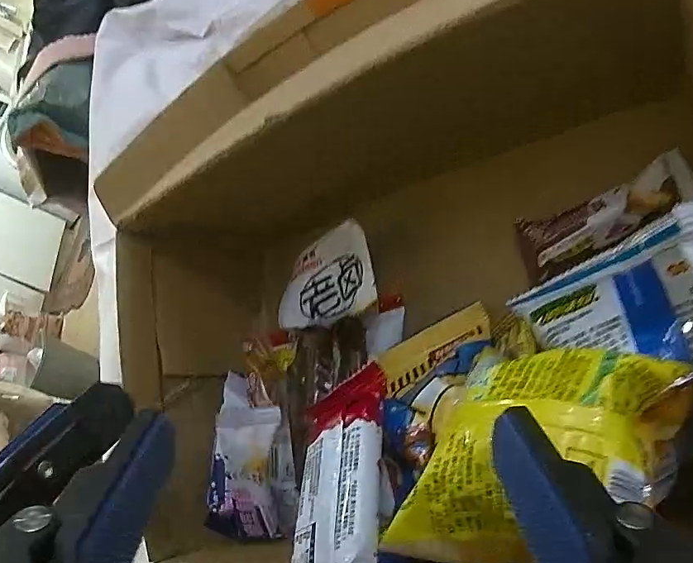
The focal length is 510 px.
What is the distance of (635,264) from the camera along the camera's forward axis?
0.172m

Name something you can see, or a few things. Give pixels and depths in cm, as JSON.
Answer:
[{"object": "purple-and-white packet", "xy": [241, 468], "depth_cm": 25.0}, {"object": "red-and-white bar", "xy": [336, 493], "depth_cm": 17.3}, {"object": "yellow bag", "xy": [464, 463], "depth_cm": 14.2}, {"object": "blue-and-white bag", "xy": [618, 302], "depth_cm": 16.5}]

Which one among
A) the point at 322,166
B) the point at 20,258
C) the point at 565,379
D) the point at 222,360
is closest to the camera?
the point at 565,379

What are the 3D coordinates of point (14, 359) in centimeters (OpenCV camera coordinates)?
(-147.6, 34.7, 190.3)

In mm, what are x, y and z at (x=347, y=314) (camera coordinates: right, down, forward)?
(1, 16, 249)

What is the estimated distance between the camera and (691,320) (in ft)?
0.453

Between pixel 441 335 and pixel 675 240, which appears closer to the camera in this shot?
pixel 675 240

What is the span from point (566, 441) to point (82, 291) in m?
2.348

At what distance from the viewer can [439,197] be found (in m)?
0.256

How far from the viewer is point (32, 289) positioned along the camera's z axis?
2.287 m

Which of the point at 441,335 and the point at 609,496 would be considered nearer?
the point at 609,496

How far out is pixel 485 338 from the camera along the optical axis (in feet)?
0.736

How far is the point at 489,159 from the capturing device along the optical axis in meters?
0.241

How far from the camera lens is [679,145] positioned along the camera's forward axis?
184mm

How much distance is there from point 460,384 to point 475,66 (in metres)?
0.124

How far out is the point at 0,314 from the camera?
1.966 meters

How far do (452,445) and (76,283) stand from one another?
2.424 meters

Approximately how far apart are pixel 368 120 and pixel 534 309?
3.98 inches
